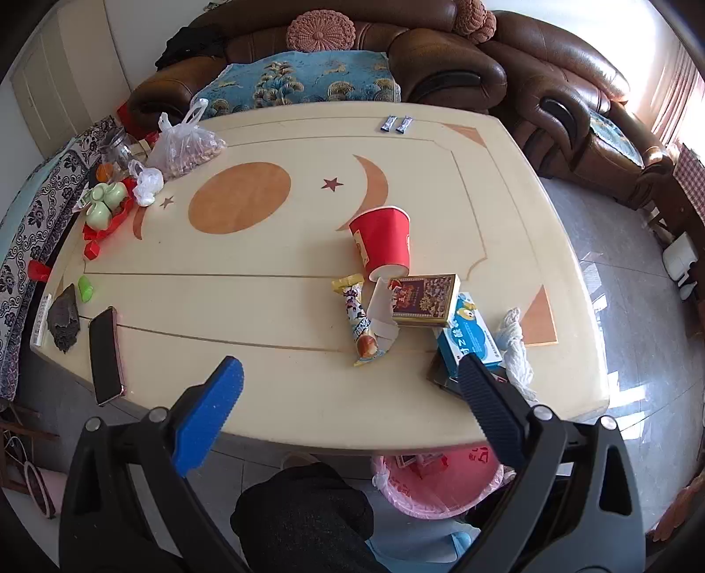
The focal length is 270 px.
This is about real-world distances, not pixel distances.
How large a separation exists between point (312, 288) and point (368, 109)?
1.741 ft

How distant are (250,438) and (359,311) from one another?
0.203 meters

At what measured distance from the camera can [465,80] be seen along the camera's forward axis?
31.33 inches

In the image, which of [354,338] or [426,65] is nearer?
[354,338]

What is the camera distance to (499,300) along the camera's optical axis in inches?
13.52

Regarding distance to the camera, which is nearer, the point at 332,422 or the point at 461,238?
the point at 332,422

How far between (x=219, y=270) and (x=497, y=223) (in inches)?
18.04

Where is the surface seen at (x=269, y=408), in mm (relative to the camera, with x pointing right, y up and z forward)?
(-98, -147, 284)

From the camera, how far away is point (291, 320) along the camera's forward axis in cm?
33.7

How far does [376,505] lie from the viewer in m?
0.556

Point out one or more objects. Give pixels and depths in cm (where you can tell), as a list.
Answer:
- dark scrap (63,317)
- cream table (287,247): 39.2 cm
- phone (105,355)
- brown card box (424,299): 29.2 cm
- snack wrapper (361,319): 30.4 cm
- blue-white box (469,336): 27.1 cm

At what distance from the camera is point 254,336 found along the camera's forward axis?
1.071 feet

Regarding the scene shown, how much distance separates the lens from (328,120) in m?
0.572

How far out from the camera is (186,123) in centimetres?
44.3

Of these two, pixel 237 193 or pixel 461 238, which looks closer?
pixel 461 238

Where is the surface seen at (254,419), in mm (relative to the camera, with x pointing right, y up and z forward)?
(-115, -161, 276)

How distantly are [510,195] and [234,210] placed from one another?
1.707 ft

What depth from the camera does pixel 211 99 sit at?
89.6 centimetres
